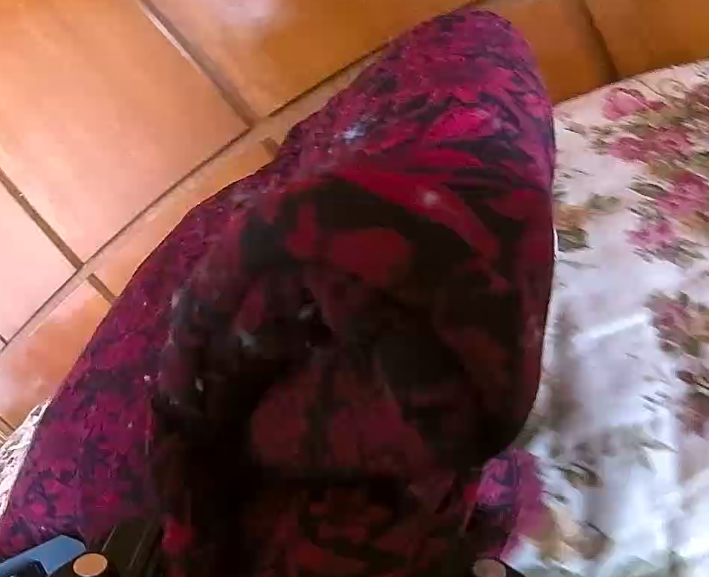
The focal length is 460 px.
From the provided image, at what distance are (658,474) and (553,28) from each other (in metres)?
0.477

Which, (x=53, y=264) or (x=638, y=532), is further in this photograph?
(x=53, y=264)

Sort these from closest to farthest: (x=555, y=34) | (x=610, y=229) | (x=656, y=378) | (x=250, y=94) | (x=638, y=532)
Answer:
(x=638, y=532) → (x=656, y=378) → (x=610, y=229) → (x=555, y=34) → (x=250, y=94)

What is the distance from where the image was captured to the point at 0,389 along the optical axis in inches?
35.39

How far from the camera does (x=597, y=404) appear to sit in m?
0.157

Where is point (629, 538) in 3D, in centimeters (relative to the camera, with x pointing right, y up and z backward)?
(9.0, -7.1, -10.8)

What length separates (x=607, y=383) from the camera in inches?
6.39

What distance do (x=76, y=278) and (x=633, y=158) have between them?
779mm

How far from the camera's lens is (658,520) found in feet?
0.351

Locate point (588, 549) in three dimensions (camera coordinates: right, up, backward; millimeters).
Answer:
(78, -76, -113)

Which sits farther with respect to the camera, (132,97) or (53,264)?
(53,264)

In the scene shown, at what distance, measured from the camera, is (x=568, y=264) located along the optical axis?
23.8 cm

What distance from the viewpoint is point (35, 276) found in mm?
679

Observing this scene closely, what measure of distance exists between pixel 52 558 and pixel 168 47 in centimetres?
54.8

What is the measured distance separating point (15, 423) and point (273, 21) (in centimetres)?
119.1

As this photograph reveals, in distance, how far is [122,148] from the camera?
21.44 inches

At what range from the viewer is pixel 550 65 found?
44.2 centimetres

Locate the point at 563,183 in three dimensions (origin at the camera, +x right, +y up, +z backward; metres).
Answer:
(0.156, 0.083, -0.311)

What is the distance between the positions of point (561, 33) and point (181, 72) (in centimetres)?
43.9

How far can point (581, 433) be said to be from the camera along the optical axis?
15.1 centimetres

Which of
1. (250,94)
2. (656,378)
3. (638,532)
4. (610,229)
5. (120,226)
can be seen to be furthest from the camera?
(120,226)

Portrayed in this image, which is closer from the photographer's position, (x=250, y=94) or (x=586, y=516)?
(x=586, y=516)

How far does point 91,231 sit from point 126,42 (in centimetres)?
30.3
